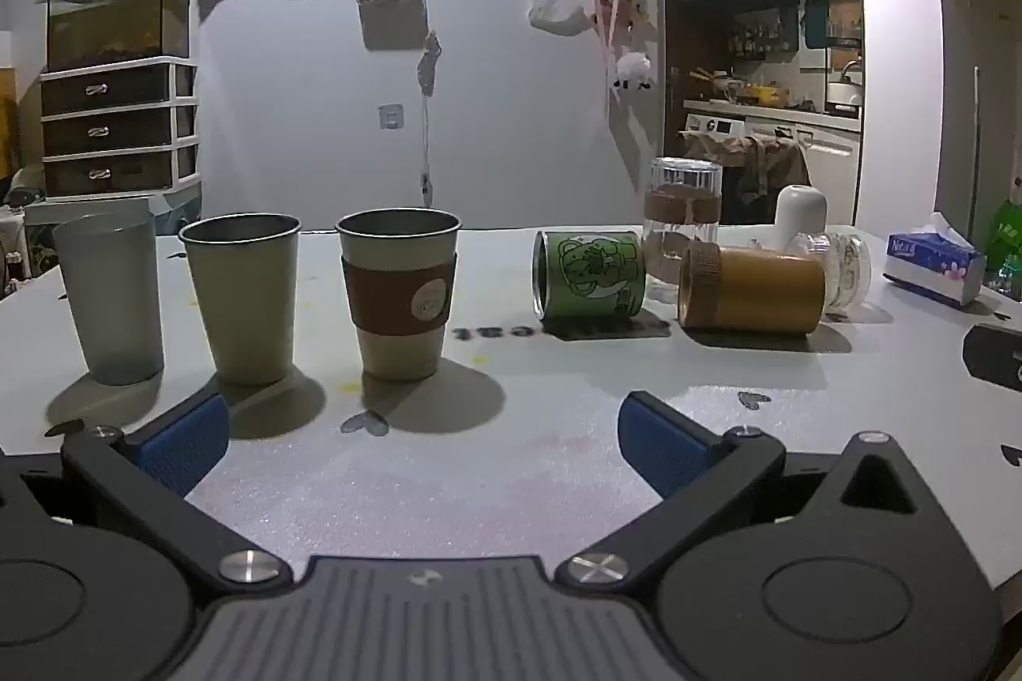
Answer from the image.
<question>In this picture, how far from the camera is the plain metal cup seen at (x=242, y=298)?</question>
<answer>That's 358 millimeters.</answer>
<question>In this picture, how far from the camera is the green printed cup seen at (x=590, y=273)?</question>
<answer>That's 448 millimeters.</answer>
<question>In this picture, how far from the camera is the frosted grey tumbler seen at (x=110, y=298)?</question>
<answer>That's 355 millimeters.</answer>
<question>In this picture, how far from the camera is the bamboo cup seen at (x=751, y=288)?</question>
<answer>That's 411 millimeters.</answer>
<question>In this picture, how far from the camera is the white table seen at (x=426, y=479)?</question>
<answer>That's 285 millimeters.</answer>
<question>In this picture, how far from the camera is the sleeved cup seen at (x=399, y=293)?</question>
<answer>That's 361 millimeters.</answer>
